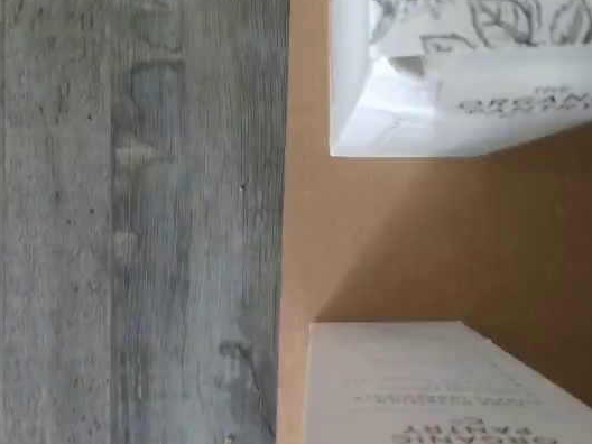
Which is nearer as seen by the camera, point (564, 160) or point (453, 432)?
point (453, 432)

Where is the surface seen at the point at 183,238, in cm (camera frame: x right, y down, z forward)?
(-6.0, 0.9, 36.0)

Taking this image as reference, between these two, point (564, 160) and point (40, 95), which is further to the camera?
point (40, 95)

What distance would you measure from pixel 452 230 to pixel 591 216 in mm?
58

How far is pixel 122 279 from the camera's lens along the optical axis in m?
0.36

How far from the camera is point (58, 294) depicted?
0.36 metres

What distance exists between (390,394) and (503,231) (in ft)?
0.48

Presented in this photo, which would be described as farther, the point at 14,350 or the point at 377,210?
the point at 14,350

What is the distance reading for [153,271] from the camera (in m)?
0.36

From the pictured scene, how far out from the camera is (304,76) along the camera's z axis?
0.29 meters

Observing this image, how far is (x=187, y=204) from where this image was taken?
1.182ft

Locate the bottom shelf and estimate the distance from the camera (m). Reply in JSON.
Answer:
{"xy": [447, 237], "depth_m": 0.287}

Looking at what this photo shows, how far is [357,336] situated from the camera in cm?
24.7

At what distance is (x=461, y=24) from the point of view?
10.3cm

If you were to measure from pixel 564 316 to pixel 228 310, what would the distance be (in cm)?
16.9

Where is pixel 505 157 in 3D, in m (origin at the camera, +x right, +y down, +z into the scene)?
(0.088, -0.027, 0.285)

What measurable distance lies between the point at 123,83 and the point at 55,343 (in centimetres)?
14.1

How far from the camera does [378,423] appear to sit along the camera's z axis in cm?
13.8
